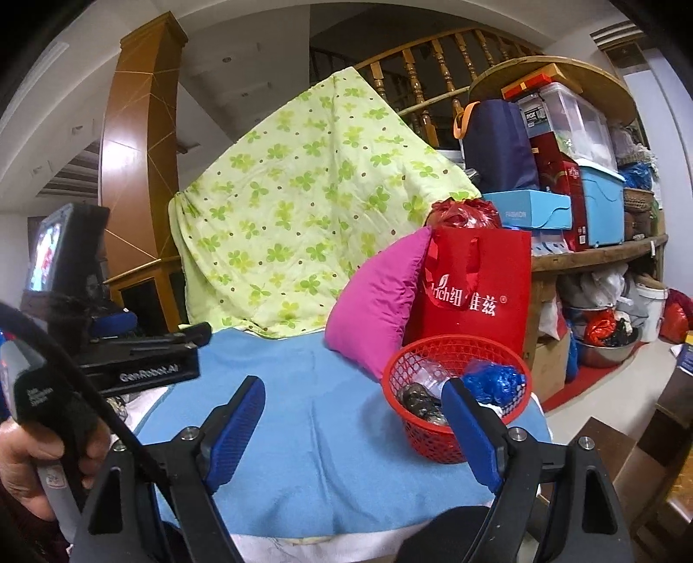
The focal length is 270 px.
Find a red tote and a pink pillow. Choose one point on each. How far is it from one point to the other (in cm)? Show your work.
Red tote: pixel (475, 280), depth: about 50.1 cm
Pink pillow: pixel (367, 321), depth: about 64.9 cm
Offset across the image: about 23.2 cm
Depth offset = 64.9 - 50.1 = 14.8 cm
Straight-line distance = sqrt(offset across the image^2 + depth offset^2) = sqrt(23.2^2 + 14.8^2) = 27.5 cm
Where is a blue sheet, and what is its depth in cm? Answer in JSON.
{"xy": [328, 464], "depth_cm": 39.5}
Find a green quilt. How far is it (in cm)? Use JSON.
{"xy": [265, 266], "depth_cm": 125.1}
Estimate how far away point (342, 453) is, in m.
0.418
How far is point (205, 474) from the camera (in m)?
0.064
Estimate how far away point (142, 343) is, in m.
0.120
